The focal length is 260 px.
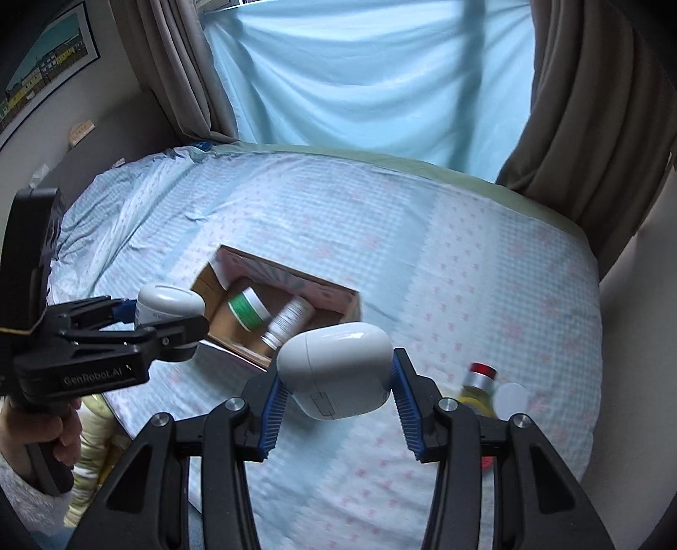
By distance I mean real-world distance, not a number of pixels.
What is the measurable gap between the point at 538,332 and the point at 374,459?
1.289 ft

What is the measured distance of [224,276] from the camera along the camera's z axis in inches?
20.48

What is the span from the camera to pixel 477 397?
1.178ft

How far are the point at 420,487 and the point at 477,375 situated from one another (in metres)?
0.21

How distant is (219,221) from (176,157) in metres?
0.56

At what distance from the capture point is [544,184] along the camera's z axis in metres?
0.53

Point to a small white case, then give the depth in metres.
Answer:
(337, 372), 0.088 metres

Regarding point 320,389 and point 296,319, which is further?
point 296,319

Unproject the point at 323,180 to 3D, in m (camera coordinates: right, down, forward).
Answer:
(-0.044, -0.310, 0.701)

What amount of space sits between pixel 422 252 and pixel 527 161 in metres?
0.46

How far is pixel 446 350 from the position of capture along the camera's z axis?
428 mm

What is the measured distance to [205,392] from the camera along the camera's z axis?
1.447 ft

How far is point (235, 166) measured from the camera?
83.2cm

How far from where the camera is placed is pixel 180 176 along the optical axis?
2.852ft

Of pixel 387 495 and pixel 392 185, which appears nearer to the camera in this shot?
pixel 387 495

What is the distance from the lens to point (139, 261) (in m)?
0.67

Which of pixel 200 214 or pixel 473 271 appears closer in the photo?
pixel 473 271

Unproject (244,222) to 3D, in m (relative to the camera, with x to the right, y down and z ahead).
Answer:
(-0.259, -0.182, 0.665)
